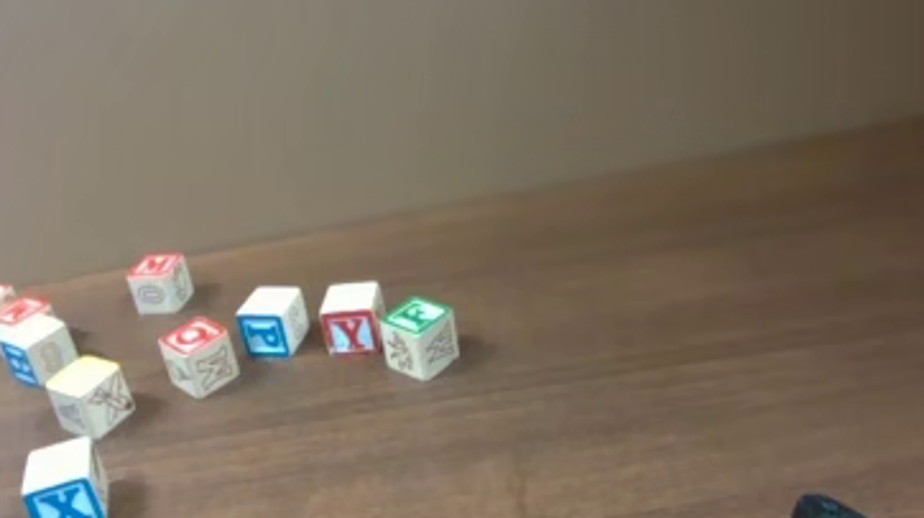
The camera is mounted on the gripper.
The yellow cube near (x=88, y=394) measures 3.9 cm across.
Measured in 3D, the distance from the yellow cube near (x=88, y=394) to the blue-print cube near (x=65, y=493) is 7.3 cm.
